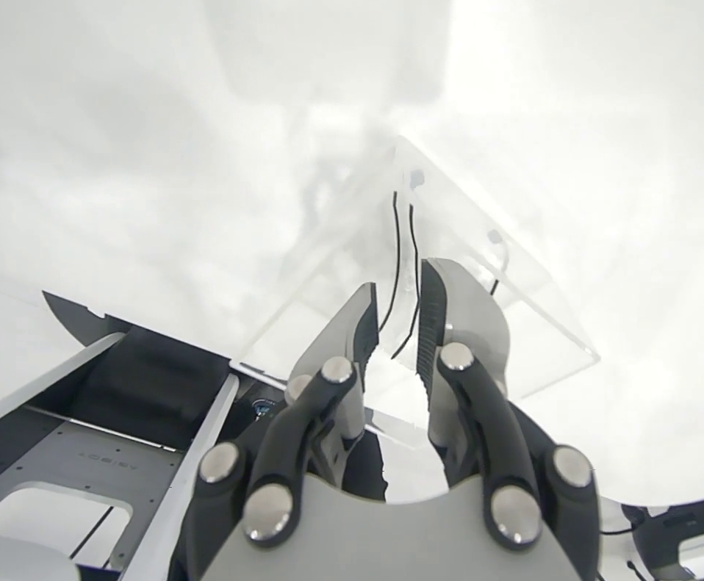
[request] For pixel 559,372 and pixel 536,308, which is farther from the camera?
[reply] Pixel 559,372, by depth.
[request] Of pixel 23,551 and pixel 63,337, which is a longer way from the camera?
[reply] Pixel 63,337 lies farther out.
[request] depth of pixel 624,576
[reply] Roughly 89.2 in.
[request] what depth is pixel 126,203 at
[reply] It's 5.6 in away.
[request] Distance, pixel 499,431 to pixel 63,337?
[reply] roughly 63.3 in
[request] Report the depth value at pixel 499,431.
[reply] About 2.5 in from the camera.
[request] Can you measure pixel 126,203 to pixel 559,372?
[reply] The distance is about 8.5 in.
